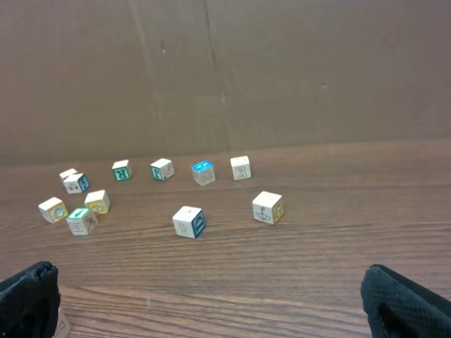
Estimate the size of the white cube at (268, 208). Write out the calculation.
Actual size: about 4.0 cm
Edges: (268, 192), (268, 222)
Apparent size = 222 - 192 = 30 px
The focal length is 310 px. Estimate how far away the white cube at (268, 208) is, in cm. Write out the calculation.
Depth = focal length * actual size / apparent size = 310 * 4.0 / 30 = 41.3 cm
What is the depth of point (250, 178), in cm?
52.9
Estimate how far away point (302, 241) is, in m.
0.367
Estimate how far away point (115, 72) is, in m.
0.648
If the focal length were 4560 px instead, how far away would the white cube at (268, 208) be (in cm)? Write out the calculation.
Depth = focal length * actual size / apparent size = 4560 * 4.0 / 30 = 608.0 cm
